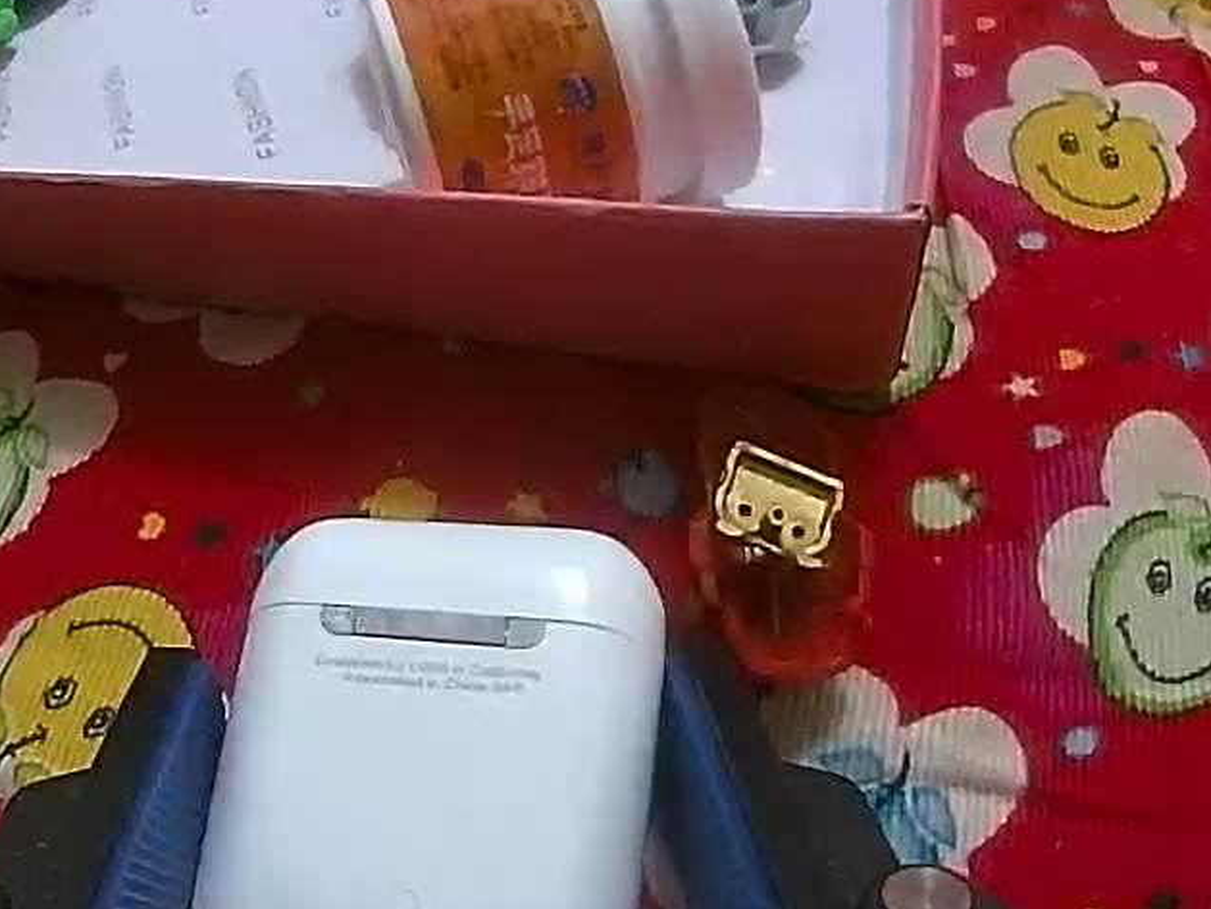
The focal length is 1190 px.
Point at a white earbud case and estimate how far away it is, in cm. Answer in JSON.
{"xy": [426, 829], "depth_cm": 10.0}
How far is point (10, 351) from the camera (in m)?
0.17
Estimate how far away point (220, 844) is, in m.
0.10
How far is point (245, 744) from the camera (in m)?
0.11
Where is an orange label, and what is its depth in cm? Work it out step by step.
Position in the image: (501, 37)
Edge pixels: (422, 112), (612, 57)
Apparent size = √((612 − 422)² + (112 − 57)²) = 198 px
Actual size ≈ 2.3 cm
Distance = focal length × actual size / apparent size = 1190 × 2.3 / 198 = 13.8 cm
